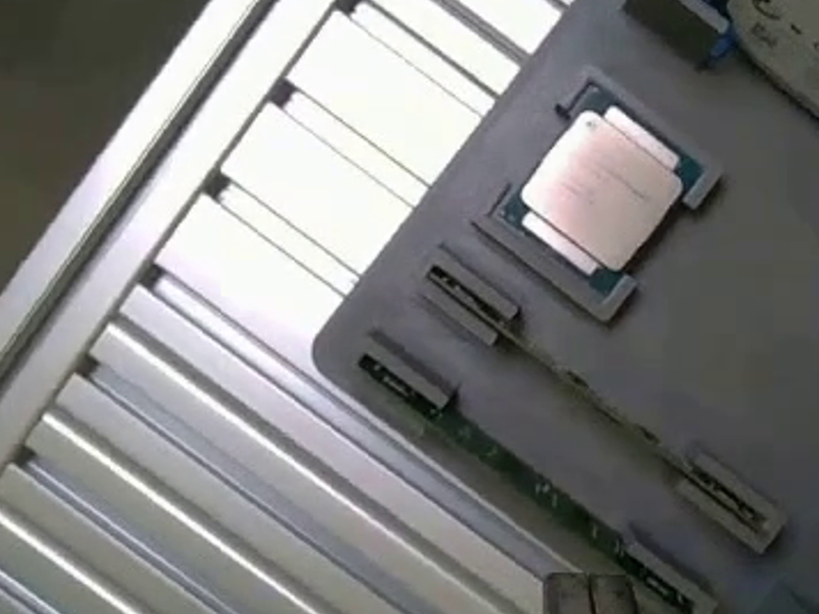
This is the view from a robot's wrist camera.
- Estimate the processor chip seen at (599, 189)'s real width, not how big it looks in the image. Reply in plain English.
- Just about 4.3 centimeters.
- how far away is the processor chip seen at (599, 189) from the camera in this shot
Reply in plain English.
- 29.4 centimeters or so.
